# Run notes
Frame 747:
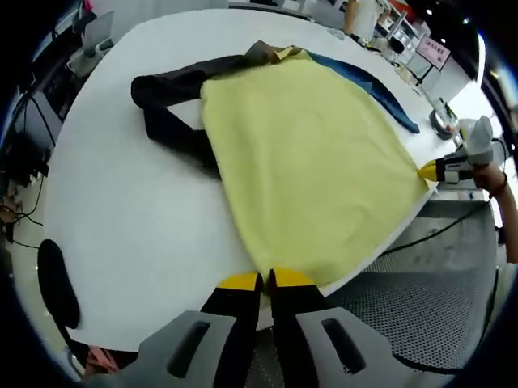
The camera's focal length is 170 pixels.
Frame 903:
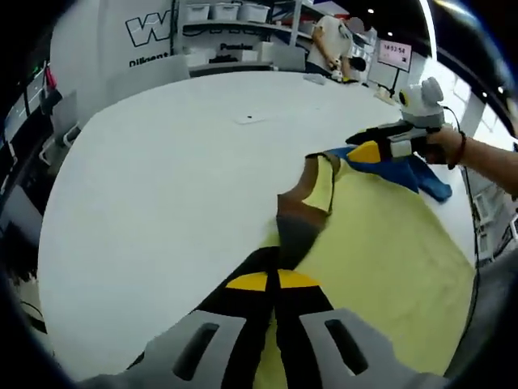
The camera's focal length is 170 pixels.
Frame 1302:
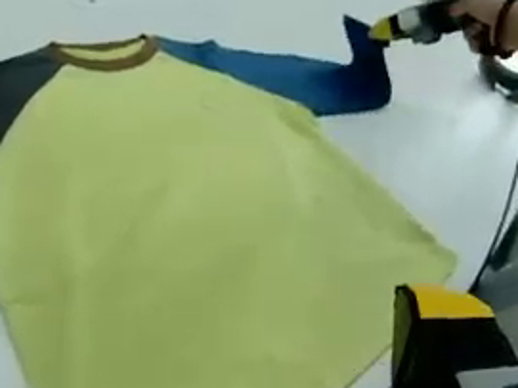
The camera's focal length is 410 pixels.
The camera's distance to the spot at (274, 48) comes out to 57 cm.
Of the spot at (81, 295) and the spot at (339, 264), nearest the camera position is the spot at (81, 295).
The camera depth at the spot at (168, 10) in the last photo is 55 cm.
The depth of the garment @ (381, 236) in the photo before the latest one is 16 cm.
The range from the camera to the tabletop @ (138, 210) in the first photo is 12 cm.
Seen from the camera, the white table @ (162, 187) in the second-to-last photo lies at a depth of 18 cm.
